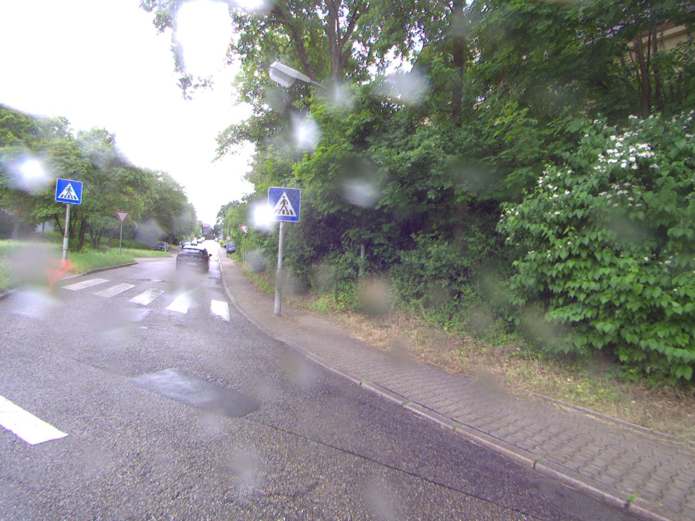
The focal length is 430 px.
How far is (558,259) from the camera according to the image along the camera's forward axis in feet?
20.8

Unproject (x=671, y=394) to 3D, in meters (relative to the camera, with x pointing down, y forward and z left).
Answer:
(1.61, 5.49, -4.04)

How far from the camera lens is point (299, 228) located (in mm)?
12580

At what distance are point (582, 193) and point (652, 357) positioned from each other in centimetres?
241

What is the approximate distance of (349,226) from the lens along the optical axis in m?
12.2

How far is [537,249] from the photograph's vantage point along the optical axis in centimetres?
680

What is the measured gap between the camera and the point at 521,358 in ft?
23.4

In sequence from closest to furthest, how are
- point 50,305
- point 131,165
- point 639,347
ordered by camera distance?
point 639,347 → point 50,305 → point 131,165

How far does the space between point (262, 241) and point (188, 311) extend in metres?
5.88

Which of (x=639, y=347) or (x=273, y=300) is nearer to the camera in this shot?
(x=639, y=347)

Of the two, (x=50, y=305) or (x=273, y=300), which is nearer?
(x=50, y=305)

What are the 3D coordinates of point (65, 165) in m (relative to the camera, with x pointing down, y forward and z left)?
(-3.72, 17.08, 11.51)

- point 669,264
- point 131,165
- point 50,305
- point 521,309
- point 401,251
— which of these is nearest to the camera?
point 669,264

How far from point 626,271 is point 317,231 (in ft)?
27.5

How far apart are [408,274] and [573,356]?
4.02 metres

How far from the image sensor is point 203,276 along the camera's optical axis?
22345 mm

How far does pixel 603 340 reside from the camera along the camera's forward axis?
19.6 ft

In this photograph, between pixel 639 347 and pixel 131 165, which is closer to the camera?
pixel 639 347

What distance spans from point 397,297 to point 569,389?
181 inches

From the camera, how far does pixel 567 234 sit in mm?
6006

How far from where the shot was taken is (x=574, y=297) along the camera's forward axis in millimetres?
6037

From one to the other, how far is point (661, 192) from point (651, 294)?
4.32 ft

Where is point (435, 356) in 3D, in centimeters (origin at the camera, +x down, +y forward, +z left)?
(157, 731, -148)
